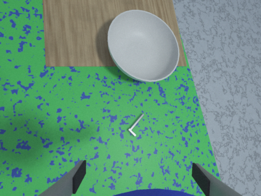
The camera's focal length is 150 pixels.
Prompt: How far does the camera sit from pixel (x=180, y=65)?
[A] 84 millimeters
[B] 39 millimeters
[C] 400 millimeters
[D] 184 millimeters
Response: [C]

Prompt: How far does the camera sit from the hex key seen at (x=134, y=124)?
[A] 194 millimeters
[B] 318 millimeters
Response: [B]

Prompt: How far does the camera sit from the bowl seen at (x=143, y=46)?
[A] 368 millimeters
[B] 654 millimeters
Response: [A]

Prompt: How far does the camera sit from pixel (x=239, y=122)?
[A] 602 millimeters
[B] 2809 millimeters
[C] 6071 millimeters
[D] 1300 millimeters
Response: [D]

